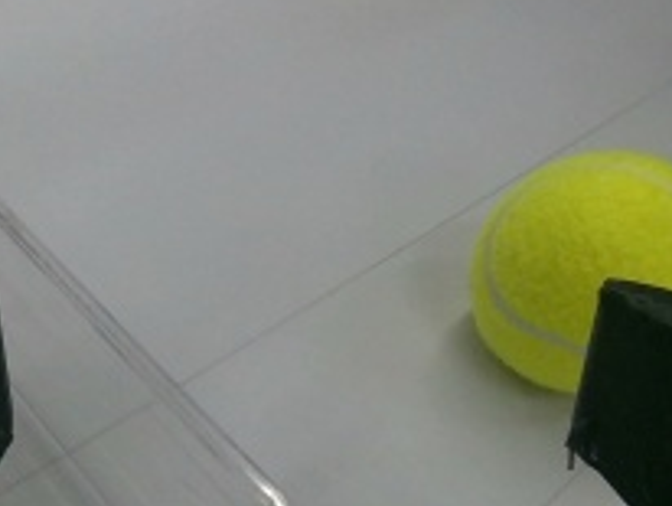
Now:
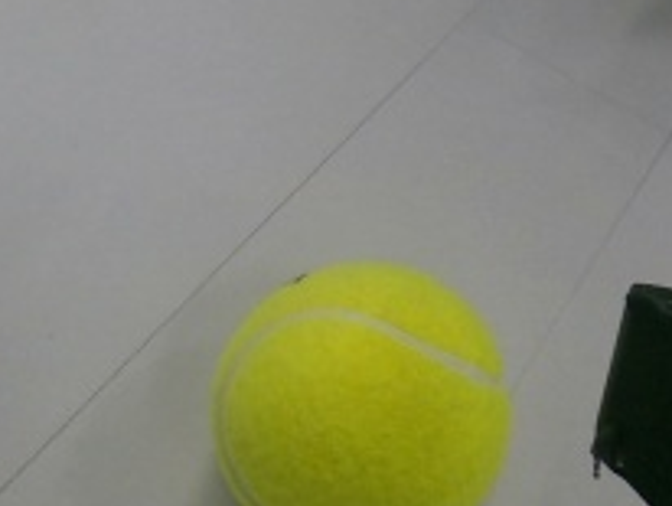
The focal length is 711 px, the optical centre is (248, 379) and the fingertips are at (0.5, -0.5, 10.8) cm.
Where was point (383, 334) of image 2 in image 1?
[639, 174]
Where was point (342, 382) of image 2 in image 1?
[606, 199]
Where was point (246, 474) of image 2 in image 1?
[507, 286]
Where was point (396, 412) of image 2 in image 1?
[649, 221]
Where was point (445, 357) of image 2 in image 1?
out of view
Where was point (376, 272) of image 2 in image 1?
[628, 152]
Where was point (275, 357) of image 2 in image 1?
[548, 191]
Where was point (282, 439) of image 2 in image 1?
[550, 242]
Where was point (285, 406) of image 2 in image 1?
[555, 219]
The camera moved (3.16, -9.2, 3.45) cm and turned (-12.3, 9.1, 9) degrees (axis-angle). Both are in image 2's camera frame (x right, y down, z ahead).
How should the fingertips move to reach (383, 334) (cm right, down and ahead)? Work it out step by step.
In image 1: (639, 174)
Lens distortion: small
Corrected for the turn = (639, 174) rotated by (12.3, -9.1, -9) degrees = (484, -37)
Disparity in y = -37 − 334 = -371 px
Pixels from centre = -37 − 379 = -416 px
Depth = (focal length × move down − pixels from centre × move ahead) ÷ disparity = (711 × (-9.2) − (-416) × 3.45) ÷ (-371) = (-6541.2 − (-1435.2)) ÷ (-371) = -5106 ÷ (-371) = 13.8 cm
Right of the camera = (x − centre x) × depth ÷ focal length = (383 − 248) × 13.8 ÷ 711 = 2.6 cm
Down from the camera = (y − centre y) × depth ÷ focal length = (334 − 379) × 13.8 ÷ 711 = -0.9 cm
Offset = (right, down, depth) − fingertips = (2.6, -0.9, 13.8) − (0.5, -0.5, 10.8) = (2.1, -0.4, 3.0) cm
Would the fingertips close on that exact spot? no
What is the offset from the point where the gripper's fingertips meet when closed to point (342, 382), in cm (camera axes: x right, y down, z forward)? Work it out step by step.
In image 1: (606, 199)
Lens distortion: small
Corrected for the turn = (606, 199) rotated by (12.3, -9.1, -9) degrees = (454, -6)
Disparity in y = -6 − 382 = -388 px
Pixels from centre = -6 − 379 = -385 px
Depth = (focal length × move down − pixels from centre × move ahead) ÷ disparity = (711 × (-9.2) − (-385) × 3.45) ÷ (-388) = (-6541.2 − (-1328.25)) ÷ (-388) = -5212.95 ÷ (-388) = 13.4 cm
Right of the camera = (x − centre x) × depth ÷ focal length = (342 − 248) × 13.4 ÷ 711 = 1.8 cm
Down from the camera = (y − centre y) × depth ÷ focal length = (382 − 379) × 13.4 ÷ 711 = 0.1 cm
Offset = (right, down, depth) − fingertips = (1.8, 0.1, 13.4) − (0.5, -0.5, 10.8) = (1.3, 0.6, 2.6) cm
Would the fingertips close on that exact spot? no
